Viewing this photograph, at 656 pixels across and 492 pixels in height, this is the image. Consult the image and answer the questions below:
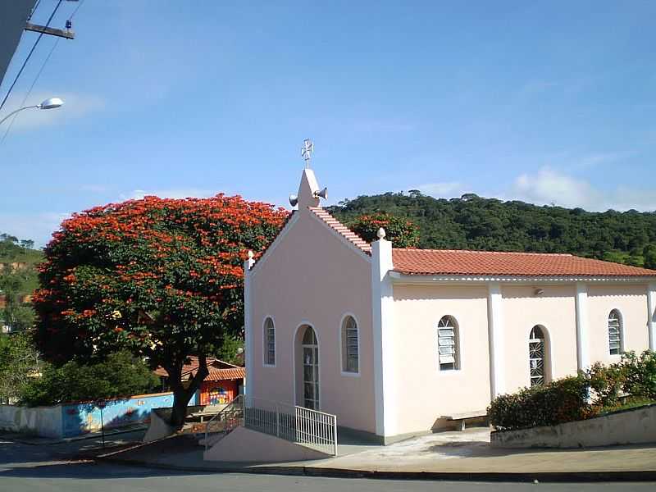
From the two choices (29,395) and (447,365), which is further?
(29,395)

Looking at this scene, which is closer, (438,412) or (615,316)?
(438,412)

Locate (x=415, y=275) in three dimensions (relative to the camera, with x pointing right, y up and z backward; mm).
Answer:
(1956, -652, -14523)

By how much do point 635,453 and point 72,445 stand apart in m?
25.5

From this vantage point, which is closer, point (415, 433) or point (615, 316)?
point (415, 433)

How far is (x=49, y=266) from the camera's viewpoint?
72.2ft

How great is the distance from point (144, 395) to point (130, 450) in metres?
12.5

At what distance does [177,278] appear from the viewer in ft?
70.2

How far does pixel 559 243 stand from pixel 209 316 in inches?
1034

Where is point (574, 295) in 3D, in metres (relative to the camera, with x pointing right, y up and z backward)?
(6.75, -1.36, -17.75)

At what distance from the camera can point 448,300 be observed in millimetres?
15562

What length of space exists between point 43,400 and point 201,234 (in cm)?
1773

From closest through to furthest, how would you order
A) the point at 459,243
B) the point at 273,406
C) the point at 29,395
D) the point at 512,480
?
the point at 512,480 → the point at 273,406 → the point at 29,395 → the point at 459,243

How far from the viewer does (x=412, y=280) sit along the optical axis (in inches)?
579

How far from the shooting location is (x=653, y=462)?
9.46 metres

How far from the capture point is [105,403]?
107ft

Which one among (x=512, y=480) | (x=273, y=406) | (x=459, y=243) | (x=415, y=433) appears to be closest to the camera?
(x=512, y=480)

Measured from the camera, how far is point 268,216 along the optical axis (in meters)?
23.8

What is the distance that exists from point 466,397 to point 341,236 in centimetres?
492

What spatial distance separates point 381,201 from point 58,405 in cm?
4023

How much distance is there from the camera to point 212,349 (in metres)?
25.4

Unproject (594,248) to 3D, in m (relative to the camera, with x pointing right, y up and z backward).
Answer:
(15.74, -0.17, -38.34)

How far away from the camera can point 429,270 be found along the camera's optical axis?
49.4ft
